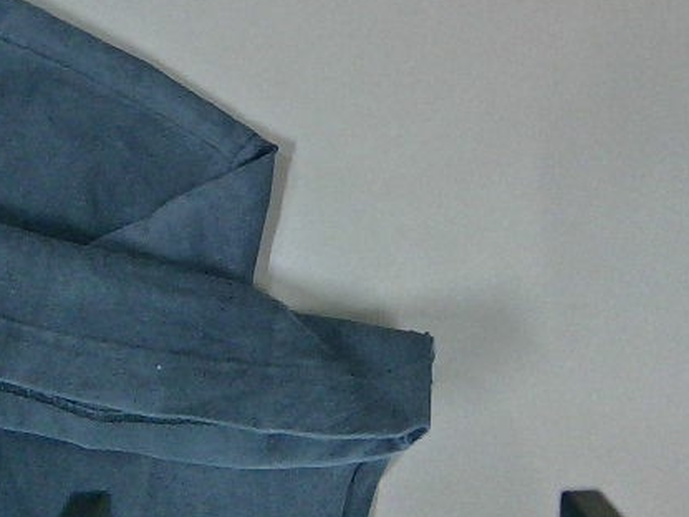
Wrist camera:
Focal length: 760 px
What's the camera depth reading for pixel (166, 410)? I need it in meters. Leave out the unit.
0.274
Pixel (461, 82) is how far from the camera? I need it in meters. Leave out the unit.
0.281
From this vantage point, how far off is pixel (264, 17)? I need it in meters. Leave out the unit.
0.292
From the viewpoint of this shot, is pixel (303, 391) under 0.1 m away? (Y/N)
N
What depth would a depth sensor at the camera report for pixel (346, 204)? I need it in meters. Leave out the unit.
0.285
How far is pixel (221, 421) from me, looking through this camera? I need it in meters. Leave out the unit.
0.271
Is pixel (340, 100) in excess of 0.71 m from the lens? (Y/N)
N
